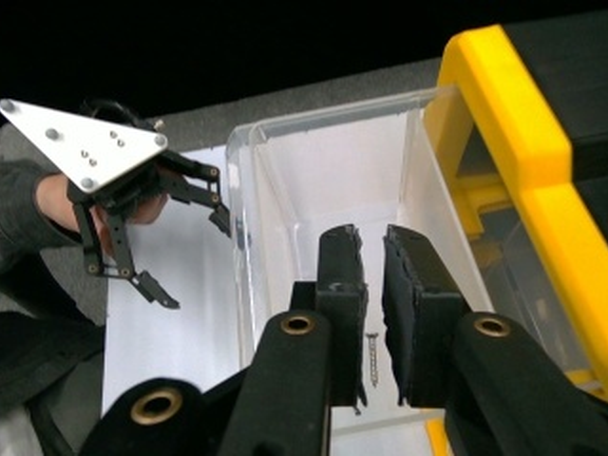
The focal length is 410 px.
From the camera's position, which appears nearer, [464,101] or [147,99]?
[464,101]

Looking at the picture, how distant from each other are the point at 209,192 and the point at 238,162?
0.177m

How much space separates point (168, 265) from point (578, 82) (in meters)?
0.424

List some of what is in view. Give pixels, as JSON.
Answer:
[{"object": "small screw", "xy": [373, 358]}, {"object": "pulled-out clear drawer", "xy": [344, 179]}]

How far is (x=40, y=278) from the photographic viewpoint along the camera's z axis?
0.560 meters

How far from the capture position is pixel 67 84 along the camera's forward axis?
1.098m

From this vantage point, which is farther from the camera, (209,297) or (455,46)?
(209,297)

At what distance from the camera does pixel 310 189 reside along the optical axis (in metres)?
0.217

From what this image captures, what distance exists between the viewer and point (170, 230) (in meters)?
0.488

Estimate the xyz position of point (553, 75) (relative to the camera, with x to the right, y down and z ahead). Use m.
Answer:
(0.087, -0.053, 0.137)

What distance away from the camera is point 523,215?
0.131m

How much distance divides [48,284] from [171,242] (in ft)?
0.741

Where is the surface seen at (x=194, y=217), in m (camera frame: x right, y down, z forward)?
(-0.127, -0.012, 0.493)

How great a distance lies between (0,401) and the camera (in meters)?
0.450

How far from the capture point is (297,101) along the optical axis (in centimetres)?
127.9

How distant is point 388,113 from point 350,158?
0.104 ft

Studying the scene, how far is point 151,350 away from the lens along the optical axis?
1.398 feet

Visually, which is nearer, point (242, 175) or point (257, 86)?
point (242, 175)
